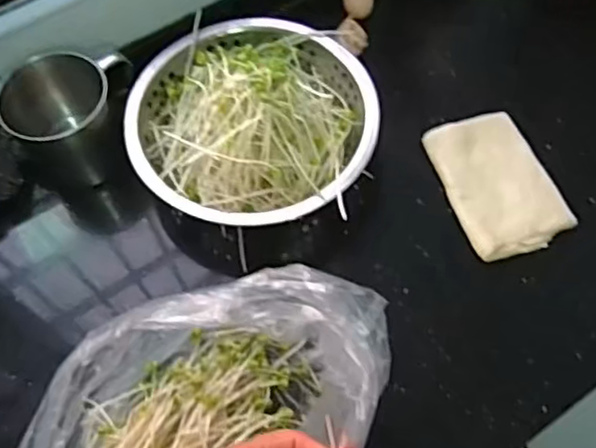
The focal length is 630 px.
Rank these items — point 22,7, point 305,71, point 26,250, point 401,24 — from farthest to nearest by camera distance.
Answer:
1. point 26,250
2. point 401,24
3. point 305,71
4. point 22,7

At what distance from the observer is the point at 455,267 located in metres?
0.671

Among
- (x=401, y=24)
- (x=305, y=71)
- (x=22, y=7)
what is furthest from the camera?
(x=401, y=24)

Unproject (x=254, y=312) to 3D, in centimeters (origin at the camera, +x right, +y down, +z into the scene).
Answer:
(-3.8, 7.7, 55.2)

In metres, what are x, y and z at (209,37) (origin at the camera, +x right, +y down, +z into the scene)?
(-0.103, -0.218, 0.737)

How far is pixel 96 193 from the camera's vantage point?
0.757m

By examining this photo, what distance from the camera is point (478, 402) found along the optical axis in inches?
23.82

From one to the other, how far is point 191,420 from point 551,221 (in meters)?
0.421

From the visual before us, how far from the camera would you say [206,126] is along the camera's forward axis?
648mm

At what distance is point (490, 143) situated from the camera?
72.0 cm

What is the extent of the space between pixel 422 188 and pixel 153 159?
299 millimetres

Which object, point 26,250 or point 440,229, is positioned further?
point 26,250

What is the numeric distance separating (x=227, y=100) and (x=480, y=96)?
1.129 feet

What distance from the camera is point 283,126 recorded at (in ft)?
2.186

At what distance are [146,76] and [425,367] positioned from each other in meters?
0.434

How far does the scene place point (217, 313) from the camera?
53.8 cm

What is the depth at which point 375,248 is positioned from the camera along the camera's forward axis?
2.237ft

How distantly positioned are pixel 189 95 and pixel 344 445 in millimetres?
386

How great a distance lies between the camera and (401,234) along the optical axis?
684 millimetres

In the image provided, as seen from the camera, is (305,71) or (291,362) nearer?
(291,362)

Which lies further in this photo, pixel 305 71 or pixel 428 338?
pixel 305 71

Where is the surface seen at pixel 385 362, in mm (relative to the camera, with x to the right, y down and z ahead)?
(74, 117, 534)

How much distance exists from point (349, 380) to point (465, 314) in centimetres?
20.1
